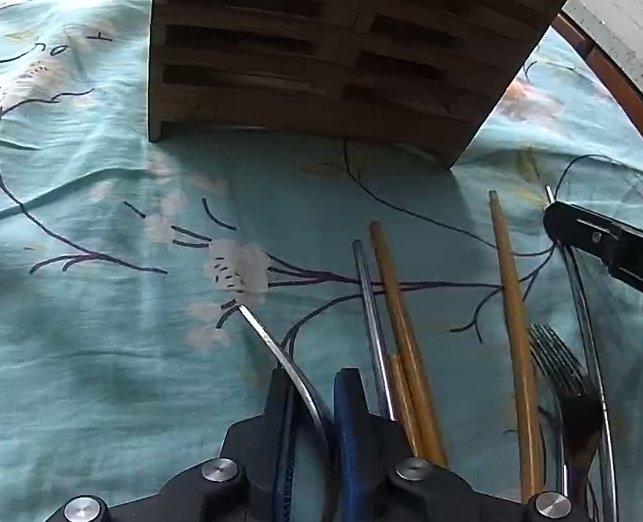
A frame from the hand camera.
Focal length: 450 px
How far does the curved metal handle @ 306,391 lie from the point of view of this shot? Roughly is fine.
Depth: 0.15 m.
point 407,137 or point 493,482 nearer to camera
point 493,482
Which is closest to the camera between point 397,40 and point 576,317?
Point 397,40.
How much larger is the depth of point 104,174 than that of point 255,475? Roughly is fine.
Around 0.08 m deeper.
